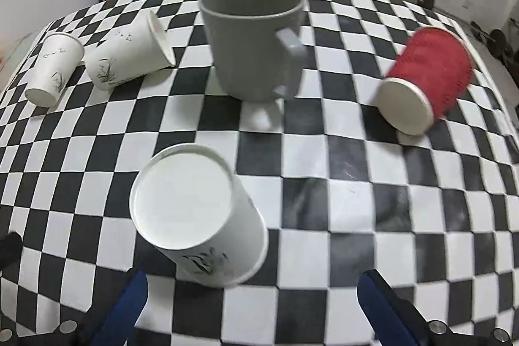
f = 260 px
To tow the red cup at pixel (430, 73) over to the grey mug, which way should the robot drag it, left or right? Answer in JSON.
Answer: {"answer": "left"}
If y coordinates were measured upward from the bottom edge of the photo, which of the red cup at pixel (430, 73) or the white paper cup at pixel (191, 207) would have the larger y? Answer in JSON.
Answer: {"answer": "the red cup"}
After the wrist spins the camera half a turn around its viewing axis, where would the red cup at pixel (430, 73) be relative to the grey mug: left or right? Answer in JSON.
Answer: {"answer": "left"}
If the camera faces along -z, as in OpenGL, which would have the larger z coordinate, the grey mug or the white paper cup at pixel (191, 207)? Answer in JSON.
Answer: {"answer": "the white paper cup"}
